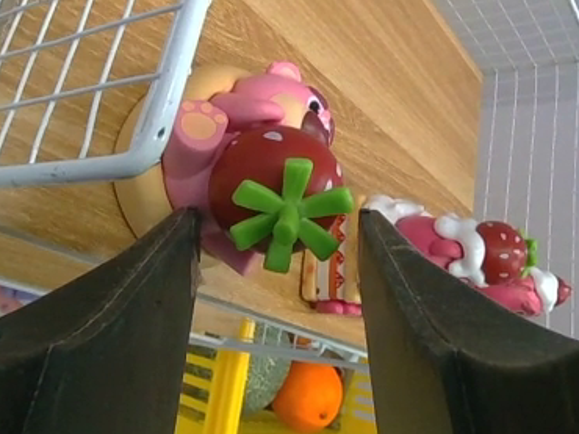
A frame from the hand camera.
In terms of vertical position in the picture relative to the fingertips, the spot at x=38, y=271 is further down.
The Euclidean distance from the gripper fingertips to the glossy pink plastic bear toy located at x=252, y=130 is 24 mm.
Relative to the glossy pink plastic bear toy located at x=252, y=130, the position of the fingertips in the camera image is lower.
